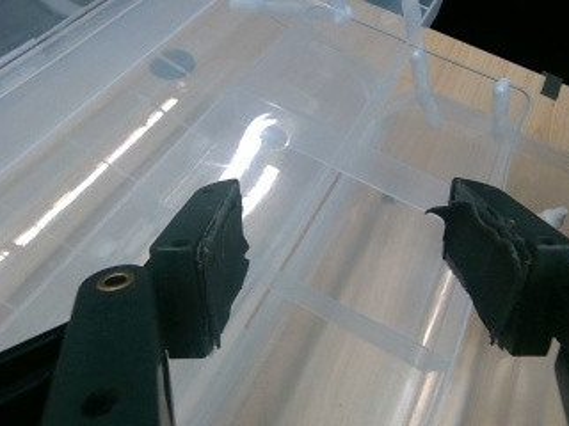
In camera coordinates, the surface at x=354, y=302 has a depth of 0.309 metres.
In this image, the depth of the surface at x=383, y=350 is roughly 0.291 metres.
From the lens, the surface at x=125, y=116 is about 0.398 metres away.
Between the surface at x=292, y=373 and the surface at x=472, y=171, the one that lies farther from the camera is the surface at x=472, y=171.
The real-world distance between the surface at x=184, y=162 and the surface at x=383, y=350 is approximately 0.243 metres.
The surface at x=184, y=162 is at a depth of 0.373 metres.
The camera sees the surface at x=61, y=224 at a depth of 0.336 metres.
